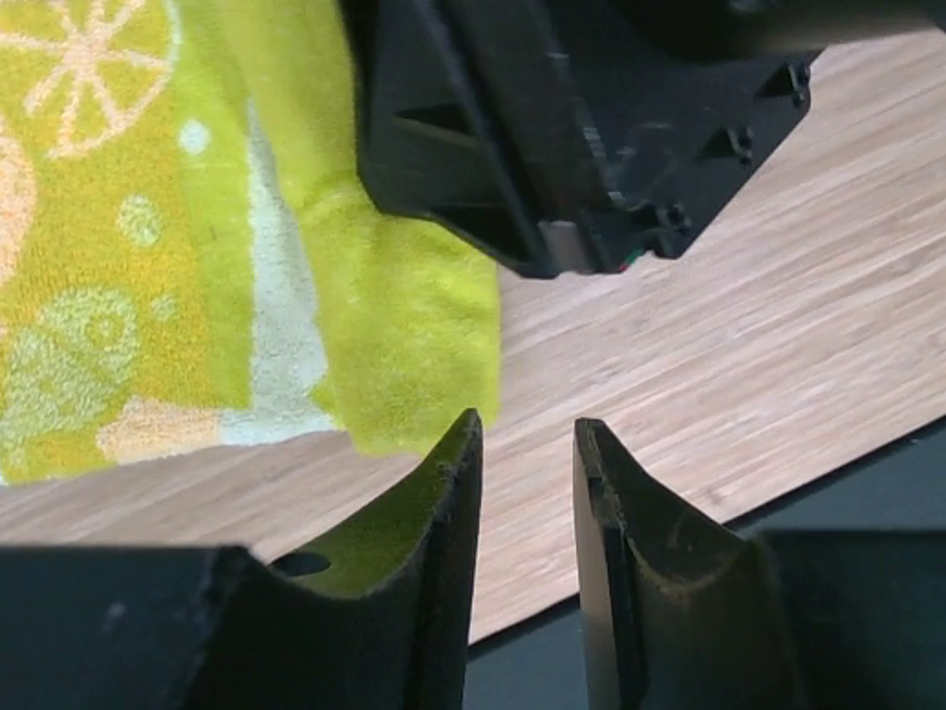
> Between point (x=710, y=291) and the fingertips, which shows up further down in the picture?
the fingertips
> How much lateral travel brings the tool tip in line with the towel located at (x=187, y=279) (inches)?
left 3.9 inches
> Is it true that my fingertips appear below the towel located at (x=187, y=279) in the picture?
yes
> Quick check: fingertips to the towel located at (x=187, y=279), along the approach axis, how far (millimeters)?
64 millimeters
